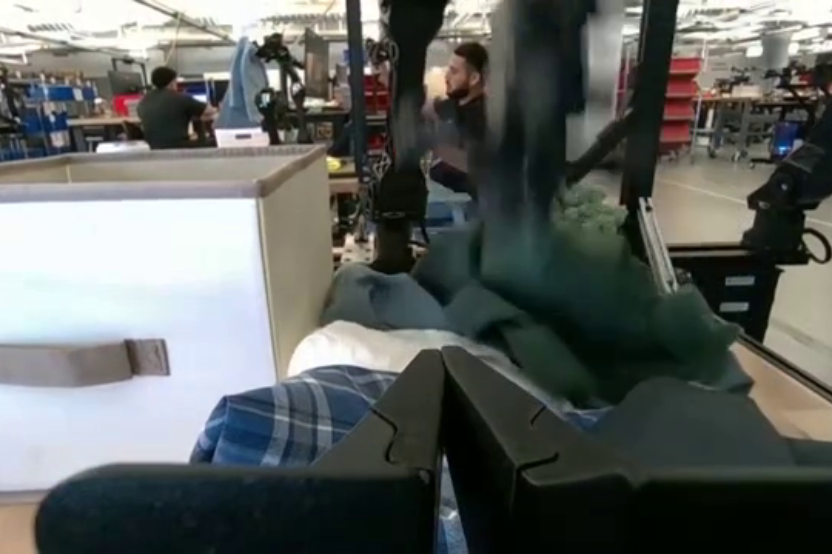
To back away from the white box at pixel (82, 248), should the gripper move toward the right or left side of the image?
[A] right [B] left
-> A
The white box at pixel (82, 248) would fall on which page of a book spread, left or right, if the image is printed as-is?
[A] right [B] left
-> B
